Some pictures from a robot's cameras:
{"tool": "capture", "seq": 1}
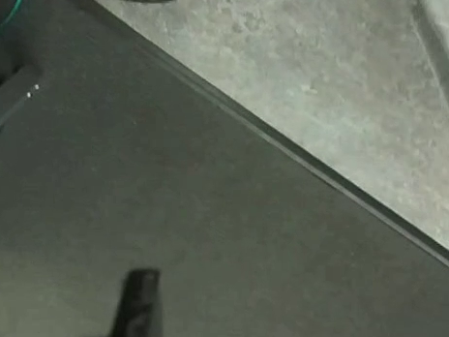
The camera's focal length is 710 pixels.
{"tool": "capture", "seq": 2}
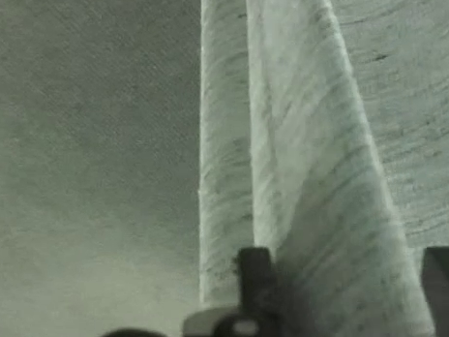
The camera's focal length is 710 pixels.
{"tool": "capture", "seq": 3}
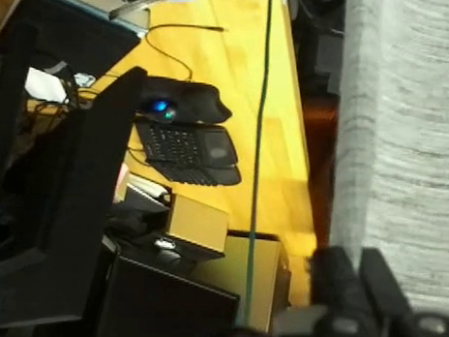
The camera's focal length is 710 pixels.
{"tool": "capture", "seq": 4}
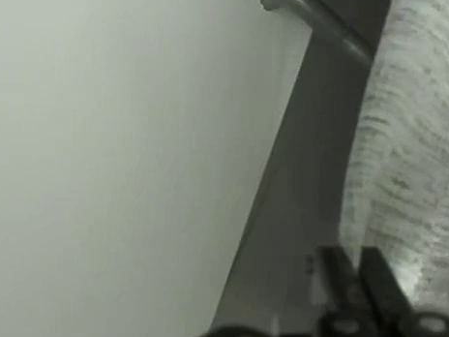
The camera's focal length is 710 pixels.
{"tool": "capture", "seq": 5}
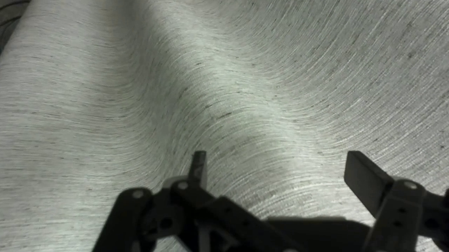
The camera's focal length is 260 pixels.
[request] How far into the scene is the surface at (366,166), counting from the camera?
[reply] 0.4 feet
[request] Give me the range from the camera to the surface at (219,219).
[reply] 0.3 feet
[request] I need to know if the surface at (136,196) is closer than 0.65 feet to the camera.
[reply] Yes
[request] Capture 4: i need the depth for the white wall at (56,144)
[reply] 3.2 feet
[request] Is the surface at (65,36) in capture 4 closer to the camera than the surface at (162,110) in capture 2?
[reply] Yes
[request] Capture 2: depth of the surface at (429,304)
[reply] 0.5 feet
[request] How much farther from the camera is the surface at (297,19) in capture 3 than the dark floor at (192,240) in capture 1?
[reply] 1.7 feet
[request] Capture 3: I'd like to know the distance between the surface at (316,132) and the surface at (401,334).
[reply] 6.1 feet
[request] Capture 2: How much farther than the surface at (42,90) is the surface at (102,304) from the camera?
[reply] 2.0 feet
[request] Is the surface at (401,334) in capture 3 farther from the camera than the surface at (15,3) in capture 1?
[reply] No
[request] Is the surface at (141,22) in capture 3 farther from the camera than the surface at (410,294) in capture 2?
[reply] Yes
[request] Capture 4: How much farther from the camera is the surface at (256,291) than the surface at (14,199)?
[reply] 0.9 feet
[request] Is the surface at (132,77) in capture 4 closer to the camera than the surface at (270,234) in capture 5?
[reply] No
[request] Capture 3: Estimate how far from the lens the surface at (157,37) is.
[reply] 4.6 feet
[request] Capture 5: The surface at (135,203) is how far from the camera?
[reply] 0.3 feet
